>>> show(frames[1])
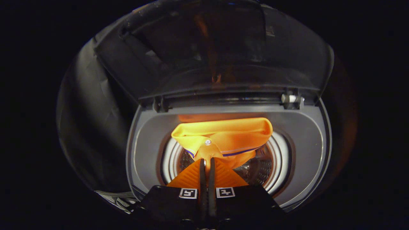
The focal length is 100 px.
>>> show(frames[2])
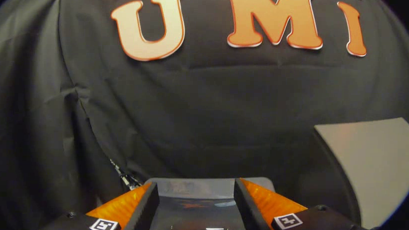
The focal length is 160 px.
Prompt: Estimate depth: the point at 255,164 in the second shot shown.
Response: 79.0 centimetres

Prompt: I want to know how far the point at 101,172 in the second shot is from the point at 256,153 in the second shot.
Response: 86.2 centimetres

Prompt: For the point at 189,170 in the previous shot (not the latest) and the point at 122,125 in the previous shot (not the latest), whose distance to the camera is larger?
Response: the point at 122,125 in the previous shot (not the latest)

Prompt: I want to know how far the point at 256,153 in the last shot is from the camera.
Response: 75.1 centimetres

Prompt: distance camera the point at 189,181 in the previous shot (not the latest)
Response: 8.4 centimetres

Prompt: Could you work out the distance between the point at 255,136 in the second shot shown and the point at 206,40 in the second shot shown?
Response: 51.4 centimetres

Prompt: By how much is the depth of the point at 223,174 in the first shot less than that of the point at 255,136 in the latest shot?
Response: 61.0 centimetres

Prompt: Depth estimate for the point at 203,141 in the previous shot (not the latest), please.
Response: 15.8 centimetres

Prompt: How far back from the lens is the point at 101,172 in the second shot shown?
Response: 72.2 centimetres

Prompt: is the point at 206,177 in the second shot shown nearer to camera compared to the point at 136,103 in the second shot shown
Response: no

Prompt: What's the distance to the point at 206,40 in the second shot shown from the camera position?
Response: 52.3 centimetres

